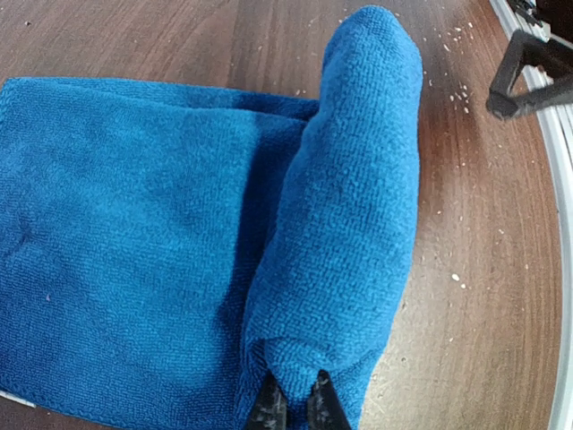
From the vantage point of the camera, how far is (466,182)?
15.6 centimetres

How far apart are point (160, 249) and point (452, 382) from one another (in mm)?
149

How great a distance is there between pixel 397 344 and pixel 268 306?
7.6cm

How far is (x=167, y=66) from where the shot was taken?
130mm

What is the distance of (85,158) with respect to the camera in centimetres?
10.0

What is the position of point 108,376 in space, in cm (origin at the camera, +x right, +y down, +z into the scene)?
(-6.5, 5.4, 8.3)

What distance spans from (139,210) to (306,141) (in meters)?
0.065

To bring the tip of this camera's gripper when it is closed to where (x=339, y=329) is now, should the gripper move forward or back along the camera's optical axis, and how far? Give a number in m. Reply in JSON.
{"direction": "back", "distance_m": 0.018}

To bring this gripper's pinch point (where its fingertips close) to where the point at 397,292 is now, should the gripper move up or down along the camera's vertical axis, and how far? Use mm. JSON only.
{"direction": "up", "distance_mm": 33}

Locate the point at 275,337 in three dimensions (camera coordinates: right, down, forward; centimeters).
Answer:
(-0.5, 3.0, 7.7)

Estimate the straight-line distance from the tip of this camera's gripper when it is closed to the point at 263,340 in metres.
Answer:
0.027

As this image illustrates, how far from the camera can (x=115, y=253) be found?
0.093 metres

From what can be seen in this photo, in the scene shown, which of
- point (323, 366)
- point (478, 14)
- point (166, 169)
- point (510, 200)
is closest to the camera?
point (323, 366)

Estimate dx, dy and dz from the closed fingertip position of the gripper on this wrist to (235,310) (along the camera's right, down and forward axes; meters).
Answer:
(-0.021, -0.023, 0.007)

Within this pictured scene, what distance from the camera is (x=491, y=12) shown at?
248 mm

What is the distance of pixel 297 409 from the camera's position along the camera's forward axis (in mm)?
72

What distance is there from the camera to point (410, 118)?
8.5cm

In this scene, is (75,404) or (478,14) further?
(478,14)

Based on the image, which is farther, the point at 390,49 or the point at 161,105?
the point at 161,105

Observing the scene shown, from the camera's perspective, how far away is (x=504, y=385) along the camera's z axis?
0.132 m

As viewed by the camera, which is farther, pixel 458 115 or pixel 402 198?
pixel 458 115

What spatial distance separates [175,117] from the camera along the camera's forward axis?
0.368ft

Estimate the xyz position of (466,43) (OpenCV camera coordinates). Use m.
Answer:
(0.150, -0.158, 0.201)

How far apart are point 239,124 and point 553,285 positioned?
23.3 centimetres

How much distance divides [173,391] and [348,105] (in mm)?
108

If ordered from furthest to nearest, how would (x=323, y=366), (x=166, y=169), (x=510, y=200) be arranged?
(x=510, y=200), (x=166, y=169), (x=323, y=366)

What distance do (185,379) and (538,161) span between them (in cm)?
27.6
